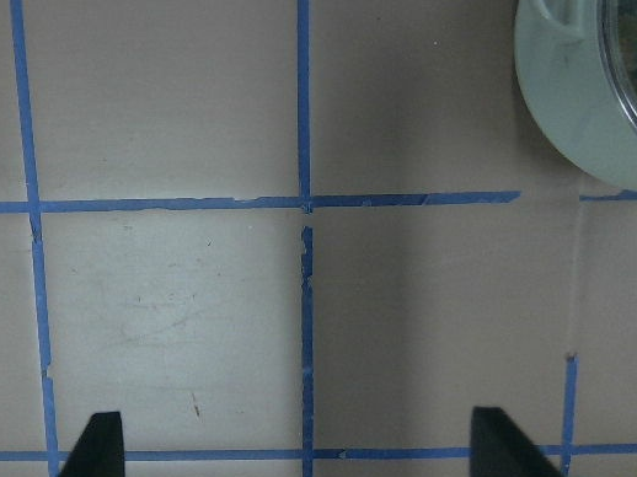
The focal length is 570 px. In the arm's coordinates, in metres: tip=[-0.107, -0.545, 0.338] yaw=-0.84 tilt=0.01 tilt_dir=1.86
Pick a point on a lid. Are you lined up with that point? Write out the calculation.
Lid: pixel (620, 1)
Going straight down, the gripper lands at: (269, 241)
Error right in the image ≈ 0.223 m
Error up in the image ≈ 0.167 m
Image right, in the arm's axes = (cos(yaw), sin(yaw)) = (cos(-0.84), sin(-0.84)) = (0.667, -0.745)
Image up, in the arm's axes = (-sin(yaw), cos(yaw)) = (0.745, 0.667)
Move = error right × image right + error up × image up = 0.223 × (0.667, -0.745) + 0.167 × (0.745, 0.667) = (0.273, -0.055) m
Target = tip + move = (-0.107, -0.545) + (0.273, -0.055) = (0.166, -0.600) m
Length of the move = √(0.273² + (-0.055)²) = 0.278 m
Lined up (within 0.02 m)? 0.278 ≥ 0.02, so no
